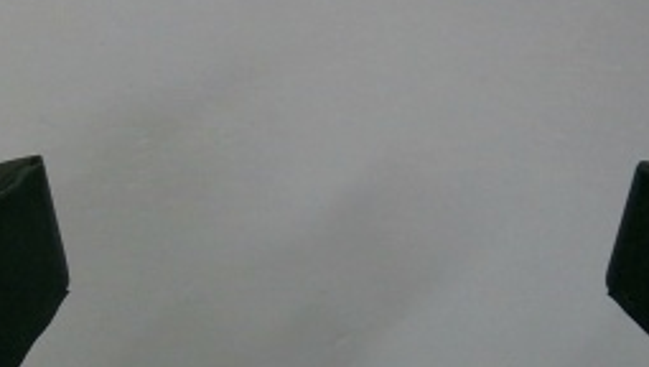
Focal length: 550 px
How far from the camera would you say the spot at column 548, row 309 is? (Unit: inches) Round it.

Maybe 7 inches.

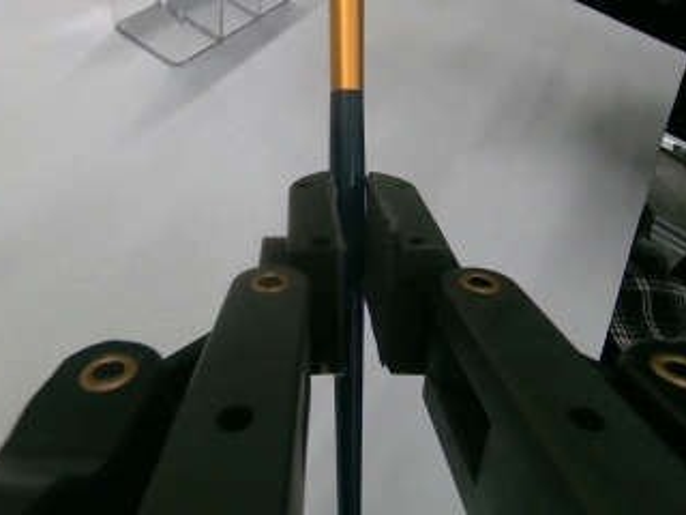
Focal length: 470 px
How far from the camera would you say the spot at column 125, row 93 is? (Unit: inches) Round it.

Maybe 11 inches.

